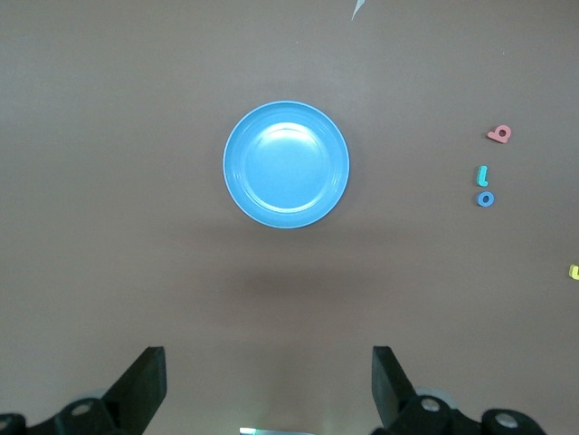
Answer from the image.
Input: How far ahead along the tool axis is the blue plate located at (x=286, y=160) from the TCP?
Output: About 41.1 cm, forward only.
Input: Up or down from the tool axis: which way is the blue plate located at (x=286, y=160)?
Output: Go up.
